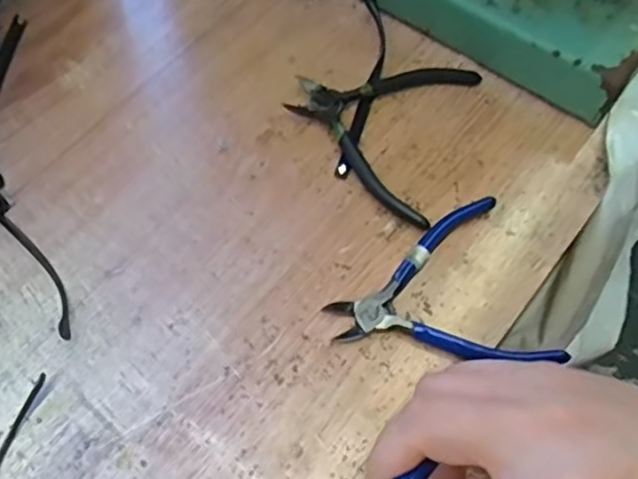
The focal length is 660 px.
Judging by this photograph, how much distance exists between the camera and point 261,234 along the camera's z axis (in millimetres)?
389

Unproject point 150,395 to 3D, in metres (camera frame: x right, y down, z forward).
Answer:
(-0.089, 0.082, 0.342)

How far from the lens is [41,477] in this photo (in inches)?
12.61

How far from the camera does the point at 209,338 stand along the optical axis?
359mm

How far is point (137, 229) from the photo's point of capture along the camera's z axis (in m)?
0.39

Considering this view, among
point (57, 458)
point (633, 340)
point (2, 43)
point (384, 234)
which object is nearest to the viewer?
point (57, 458)

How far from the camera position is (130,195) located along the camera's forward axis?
1.304ft

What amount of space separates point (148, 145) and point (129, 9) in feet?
0.40

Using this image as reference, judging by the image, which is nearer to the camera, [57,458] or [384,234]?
[57,458]

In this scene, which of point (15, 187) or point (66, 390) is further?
point (15, 187)

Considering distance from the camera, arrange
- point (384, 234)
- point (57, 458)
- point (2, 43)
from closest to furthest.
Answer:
point (57, 458), point (384, 234), point (2, 43)

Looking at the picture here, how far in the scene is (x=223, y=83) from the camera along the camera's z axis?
443 mm

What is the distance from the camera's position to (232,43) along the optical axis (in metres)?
0.46

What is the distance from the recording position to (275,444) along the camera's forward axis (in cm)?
33.5

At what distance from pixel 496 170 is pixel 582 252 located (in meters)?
0.08

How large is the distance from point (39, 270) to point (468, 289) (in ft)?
0.80

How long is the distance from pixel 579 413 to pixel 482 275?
0.17 m

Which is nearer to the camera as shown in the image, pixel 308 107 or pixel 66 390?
pixel 66 390

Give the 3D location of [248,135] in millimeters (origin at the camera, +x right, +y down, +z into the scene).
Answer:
(-47, -67, 424)

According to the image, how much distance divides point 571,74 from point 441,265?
14.5 centimetres

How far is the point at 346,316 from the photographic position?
365 millimetres

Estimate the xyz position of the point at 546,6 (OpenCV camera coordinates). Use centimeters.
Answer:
(14.2, -14.7, 42.9)

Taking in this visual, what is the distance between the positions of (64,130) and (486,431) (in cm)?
32.6
